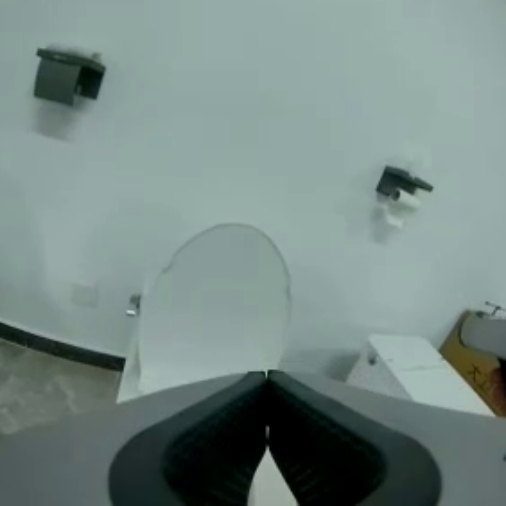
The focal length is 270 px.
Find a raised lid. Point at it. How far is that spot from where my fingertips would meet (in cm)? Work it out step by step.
Where the fingertips would meet: at (280, 360), depth ≈ 11.0 cm
Raised lid: at (214, 307), depth ≈ 59.2 cm
Ahead = object depth - fingertip depth = 59.2 - 11.0 = 48.2 cm
Right of the fingertips ≈ -11.5 cm
Down from the fingertips ≈ 10.8 cm
Straight-line distance = √(ahead² + right² + down²) = √(48.2² + (-11.5)² + 10.8²) = 50.7 cm
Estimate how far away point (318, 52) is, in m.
0.724
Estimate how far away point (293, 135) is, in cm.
80.2
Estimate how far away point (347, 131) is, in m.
0.824
